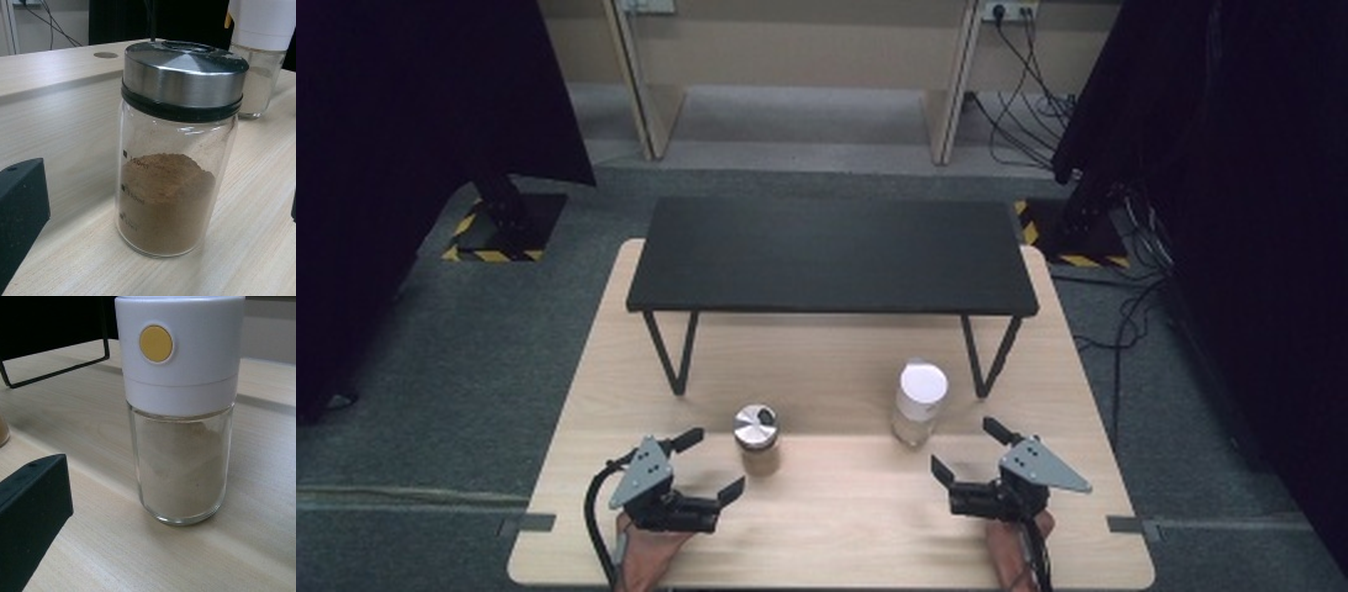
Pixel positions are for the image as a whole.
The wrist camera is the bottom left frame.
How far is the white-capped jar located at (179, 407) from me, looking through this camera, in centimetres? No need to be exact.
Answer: 14
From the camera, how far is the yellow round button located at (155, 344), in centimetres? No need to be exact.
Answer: 12
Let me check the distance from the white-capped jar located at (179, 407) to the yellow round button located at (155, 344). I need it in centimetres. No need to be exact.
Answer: 3
